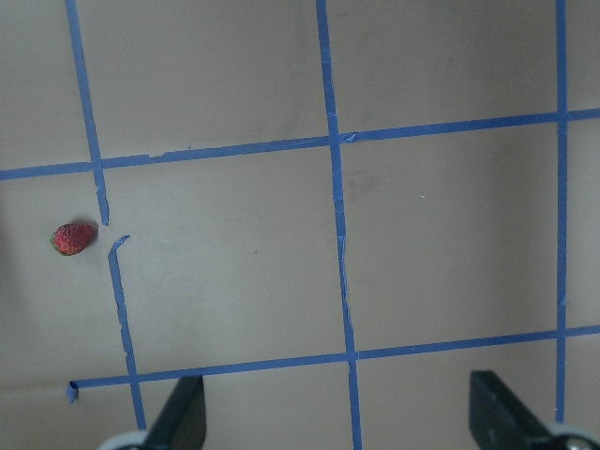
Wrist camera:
To get the tool pointing straight at the strawberry at (71, 238), which way do I go and by how much? Answer: left by 24.3 cm, up by 1.7 cm
If I'm looking through this camera, how far away is the strawberry at (71, 238)? Answer: 43.3 cm
